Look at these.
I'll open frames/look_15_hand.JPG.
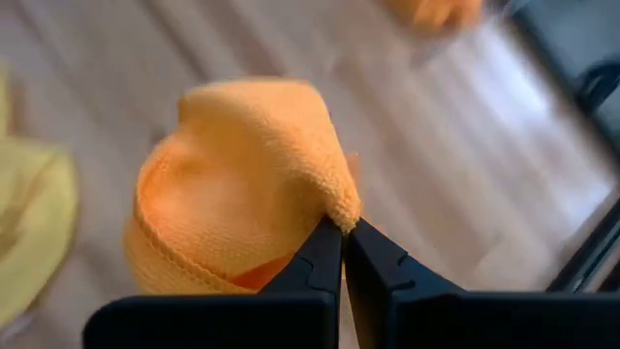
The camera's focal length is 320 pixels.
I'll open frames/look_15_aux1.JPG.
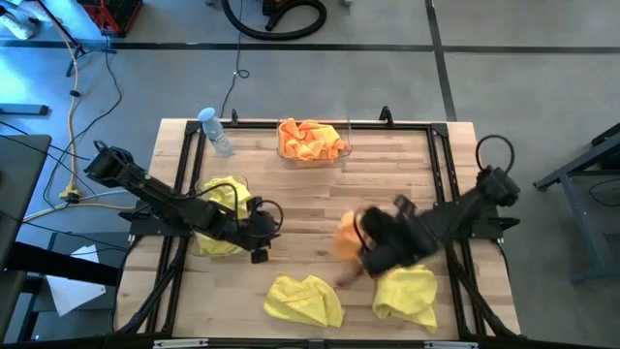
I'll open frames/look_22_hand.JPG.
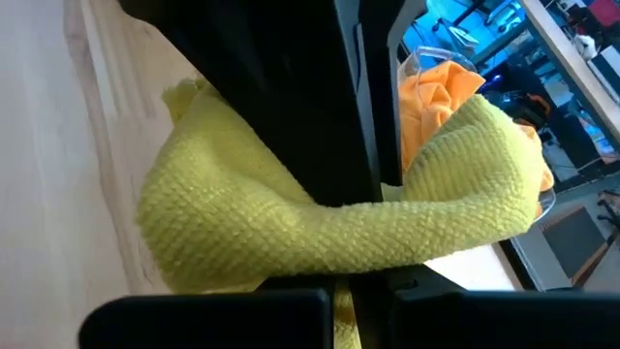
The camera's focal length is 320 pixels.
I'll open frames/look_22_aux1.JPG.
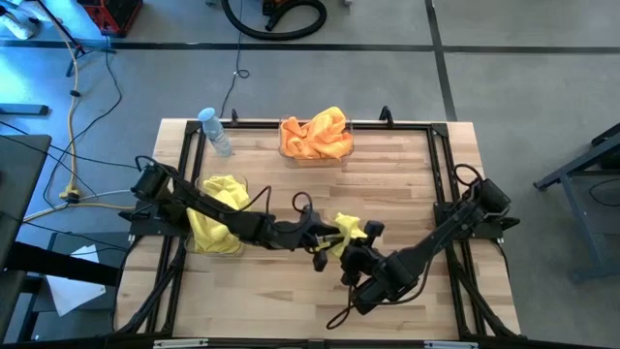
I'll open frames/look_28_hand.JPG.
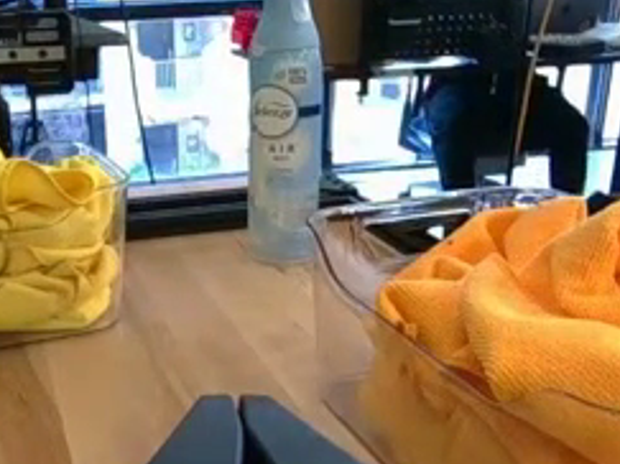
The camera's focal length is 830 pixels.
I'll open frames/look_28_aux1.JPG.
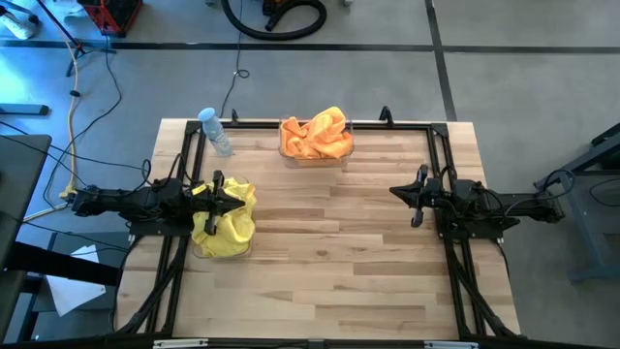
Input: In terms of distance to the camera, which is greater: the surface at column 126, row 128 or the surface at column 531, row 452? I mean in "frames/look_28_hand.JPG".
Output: surface at column 126, row 128
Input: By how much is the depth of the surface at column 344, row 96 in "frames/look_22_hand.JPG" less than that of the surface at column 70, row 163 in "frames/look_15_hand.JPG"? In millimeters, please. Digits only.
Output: 206
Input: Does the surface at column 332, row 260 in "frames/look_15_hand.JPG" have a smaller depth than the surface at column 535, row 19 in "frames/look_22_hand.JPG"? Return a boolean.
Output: True
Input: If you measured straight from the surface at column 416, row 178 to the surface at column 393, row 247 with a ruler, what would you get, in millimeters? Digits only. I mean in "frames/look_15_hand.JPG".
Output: 303
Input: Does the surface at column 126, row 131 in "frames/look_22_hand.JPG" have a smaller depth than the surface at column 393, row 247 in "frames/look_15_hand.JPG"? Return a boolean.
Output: False
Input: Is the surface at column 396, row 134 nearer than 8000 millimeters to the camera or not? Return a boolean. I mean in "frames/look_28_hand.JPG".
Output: True
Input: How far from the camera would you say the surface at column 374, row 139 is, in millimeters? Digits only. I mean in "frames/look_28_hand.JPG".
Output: 3573
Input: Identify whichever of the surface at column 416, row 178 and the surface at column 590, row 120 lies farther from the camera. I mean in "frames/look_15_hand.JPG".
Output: surface at column 590, row 120
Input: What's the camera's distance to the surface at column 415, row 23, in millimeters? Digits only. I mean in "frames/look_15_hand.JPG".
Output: 397
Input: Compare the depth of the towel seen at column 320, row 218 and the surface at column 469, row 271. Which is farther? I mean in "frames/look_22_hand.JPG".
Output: surface at column 469, row 271
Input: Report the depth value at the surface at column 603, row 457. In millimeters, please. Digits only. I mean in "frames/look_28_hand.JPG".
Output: 310
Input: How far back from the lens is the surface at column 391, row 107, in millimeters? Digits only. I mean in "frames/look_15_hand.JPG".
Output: 372
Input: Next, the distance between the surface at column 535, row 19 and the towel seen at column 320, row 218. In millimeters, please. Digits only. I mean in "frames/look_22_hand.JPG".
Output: 3576
